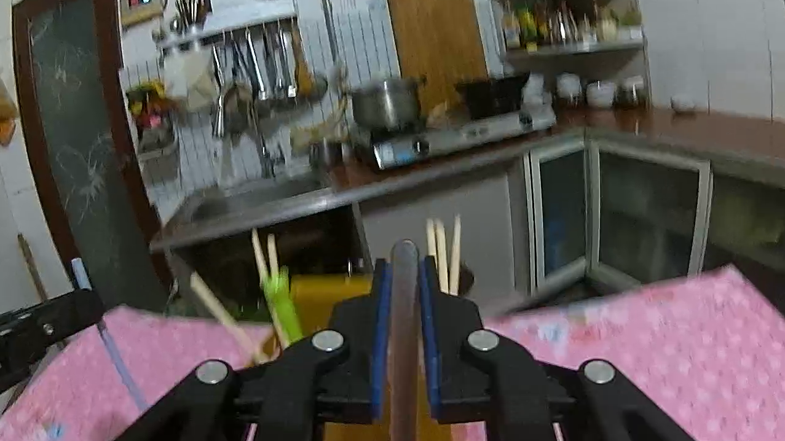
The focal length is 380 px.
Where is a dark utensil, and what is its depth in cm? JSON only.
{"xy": [498, 94], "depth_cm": 137.5}
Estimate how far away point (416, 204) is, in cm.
119.3
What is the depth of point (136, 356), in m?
0.409
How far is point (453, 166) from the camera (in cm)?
115.6
